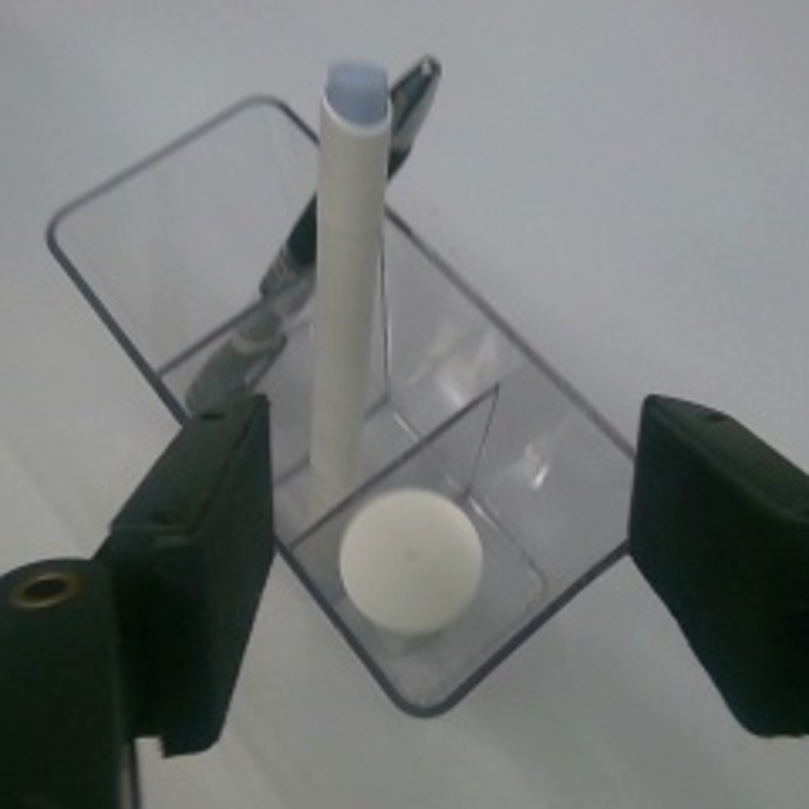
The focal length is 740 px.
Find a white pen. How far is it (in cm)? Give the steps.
Location: (348, 288)
Opposite edges: (316, 287), (377, 292)
Size in pixels = √((377 - 316)² + (292 - 287)²) = 61 px
Real size ≈ 1.2 cm
Distance = focal length · real size / size in pixels = 740 · 1.2 / 61 = 14.6 cm
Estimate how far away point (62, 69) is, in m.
0.31
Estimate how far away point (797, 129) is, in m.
0.29
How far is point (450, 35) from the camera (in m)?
0.32
